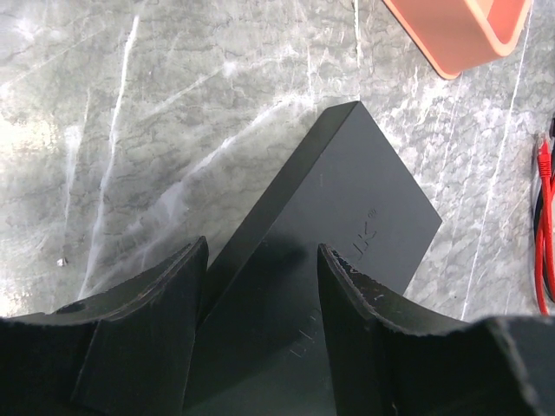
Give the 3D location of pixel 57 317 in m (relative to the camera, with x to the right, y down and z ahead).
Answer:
(-0.044, 0.022, 0.068)

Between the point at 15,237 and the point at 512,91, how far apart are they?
0.36 m

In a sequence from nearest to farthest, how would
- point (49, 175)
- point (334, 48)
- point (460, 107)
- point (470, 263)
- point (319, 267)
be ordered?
point (49, 175) < point (319, 267) < point (334, 48) < point (460, 107) < point (470, 263)

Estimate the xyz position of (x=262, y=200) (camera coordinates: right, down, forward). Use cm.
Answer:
(-0.7, -0.5, 16.5)

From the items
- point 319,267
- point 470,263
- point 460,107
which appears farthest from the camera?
point 470,263

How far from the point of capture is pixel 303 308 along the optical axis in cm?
15.6

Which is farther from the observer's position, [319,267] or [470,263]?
[470,263]

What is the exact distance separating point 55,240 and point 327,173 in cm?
11.4

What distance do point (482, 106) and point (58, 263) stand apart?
11.96 inches

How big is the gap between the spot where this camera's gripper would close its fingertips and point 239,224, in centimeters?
2.2

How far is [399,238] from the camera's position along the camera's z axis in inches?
7.33

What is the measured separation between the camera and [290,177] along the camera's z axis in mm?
160

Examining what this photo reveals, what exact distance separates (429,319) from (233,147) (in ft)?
0.38

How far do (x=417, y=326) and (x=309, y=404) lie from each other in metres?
0.13

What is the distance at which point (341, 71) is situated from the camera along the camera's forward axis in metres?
0.19

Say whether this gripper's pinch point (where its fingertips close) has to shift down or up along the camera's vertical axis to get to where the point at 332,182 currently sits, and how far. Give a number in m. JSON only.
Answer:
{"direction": "up", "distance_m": 0.031}

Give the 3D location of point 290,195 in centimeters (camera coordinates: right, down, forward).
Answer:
(0.6, -0.6, 14.9)

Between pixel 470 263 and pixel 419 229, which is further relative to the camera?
pixel 470 263

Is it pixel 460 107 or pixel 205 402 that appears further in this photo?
pixel 460 107

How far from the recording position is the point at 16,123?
11.6cm

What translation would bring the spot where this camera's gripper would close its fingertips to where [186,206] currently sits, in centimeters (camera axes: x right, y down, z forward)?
(-3.4, -1.9, 0.1)

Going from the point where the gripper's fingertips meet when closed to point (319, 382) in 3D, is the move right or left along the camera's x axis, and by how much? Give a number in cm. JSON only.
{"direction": "right", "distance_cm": 2.7}

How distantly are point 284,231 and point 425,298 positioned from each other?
15.9 cm

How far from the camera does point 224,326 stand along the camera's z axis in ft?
0.45

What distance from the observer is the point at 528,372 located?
31 mm

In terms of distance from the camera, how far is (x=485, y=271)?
293 mm

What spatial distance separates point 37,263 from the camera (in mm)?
122
